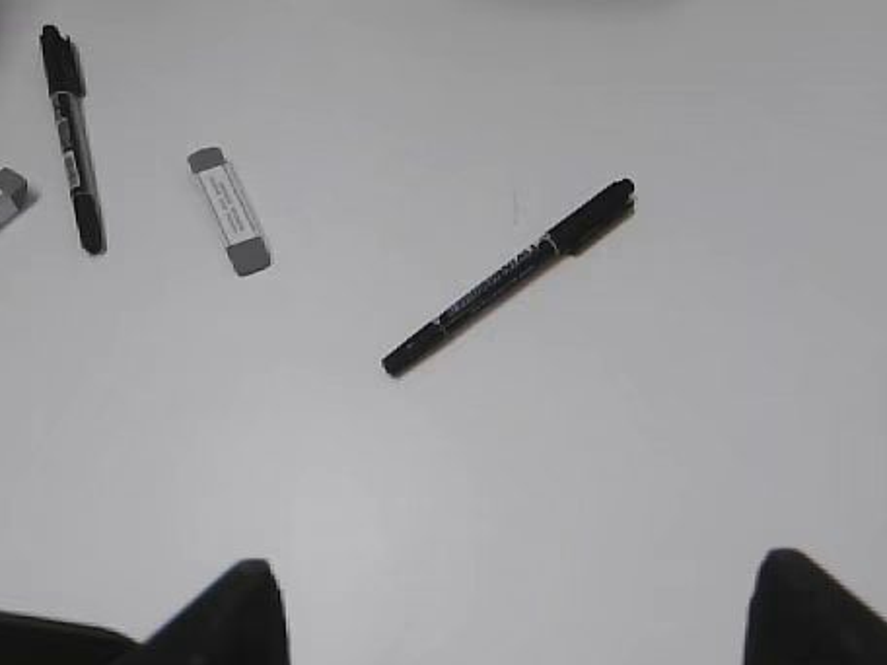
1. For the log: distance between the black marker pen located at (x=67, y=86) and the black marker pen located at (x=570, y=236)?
24.5 cm.
